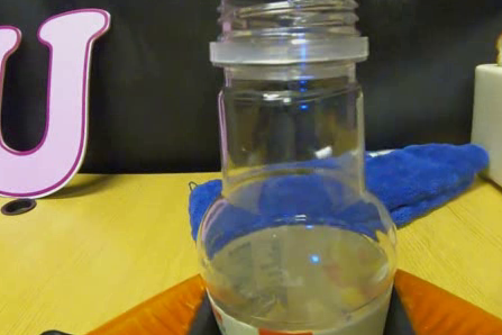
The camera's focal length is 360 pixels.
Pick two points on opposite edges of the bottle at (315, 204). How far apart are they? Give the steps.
Actual size ≈ 4.7 cm
Endpoints: (212, 204), (382, 204)
Size in the image = 382 − 212 = 170 px
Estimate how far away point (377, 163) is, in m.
0.404
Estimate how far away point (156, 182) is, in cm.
44.3
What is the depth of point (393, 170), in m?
0.385
